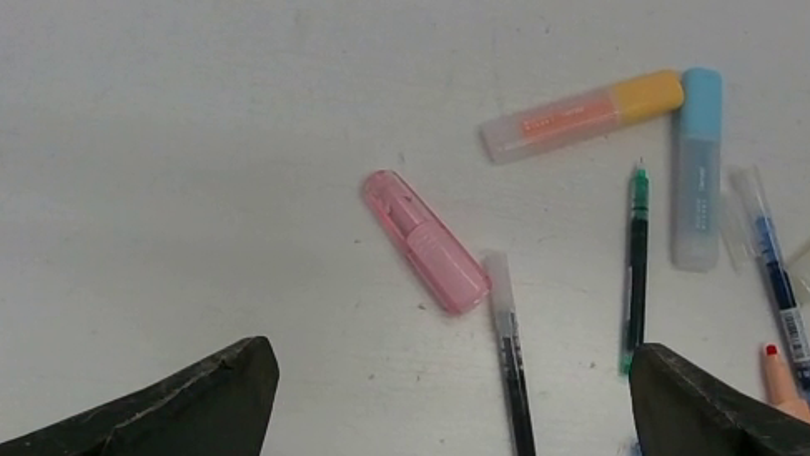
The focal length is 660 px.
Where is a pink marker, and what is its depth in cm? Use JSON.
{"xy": [439, 258], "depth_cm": 32.8}
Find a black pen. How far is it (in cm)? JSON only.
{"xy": [503, 300], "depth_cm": 33.8}
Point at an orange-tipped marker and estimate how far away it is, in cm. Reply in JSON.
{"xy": [782, 393], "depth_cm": 35.1}
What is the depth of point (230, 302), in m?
0.32
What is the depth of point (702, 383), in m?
0.11
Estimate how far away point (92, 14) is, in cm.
33.9
